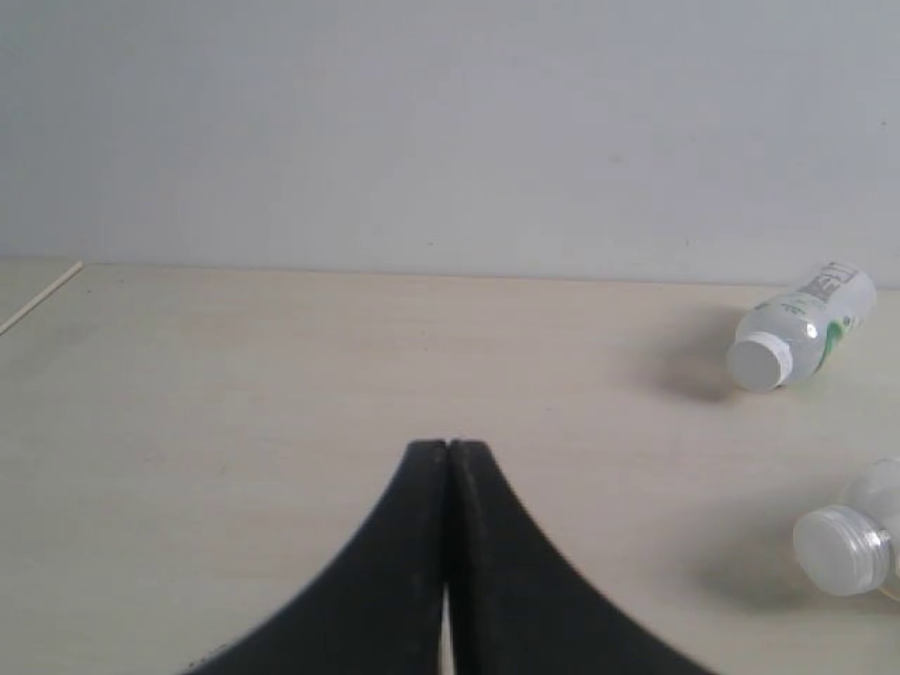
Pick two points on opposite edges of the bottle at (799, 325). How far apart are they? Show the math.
Real size ≈ 5.9 cm
Edges: (779, 293), (823, 363)
Size in the image = √((823 − 779)² + (363 − 293)²) = 83 px
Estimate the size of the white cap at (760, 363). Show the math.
Real size ≈ 4.1 cm
Edges: (760, 332), (760, 390)
Size in the image = 390 − 332 = 58 px
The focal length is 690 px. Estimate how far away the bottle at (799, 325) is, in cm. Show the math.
Depth = focal length × real size ÷ size in the image = 690 × 5.9 ÷ 83 = 49.0 cm
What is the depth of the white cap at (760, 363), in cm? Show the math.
Depth = focal length × real size ÷ size in the image = 690 × 4.1 ÷ 58 = 48.8 cm
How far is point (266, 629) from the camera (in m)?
0.065
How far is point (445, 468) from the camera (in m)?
0.103
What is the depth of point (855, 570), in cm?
32.5
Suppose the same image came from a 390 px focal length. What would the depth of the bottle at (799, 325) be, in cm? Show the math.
Depth = focal length × real size ÷ size in the image = 390 × 5.9 ÷ 83 = 27.7 cm
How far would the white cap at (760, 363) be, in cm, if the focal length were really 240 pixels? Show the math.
Depth = focal length × real size ÷ size in the image = 240 × 4.1 ÷ 58 = 17.0 cm
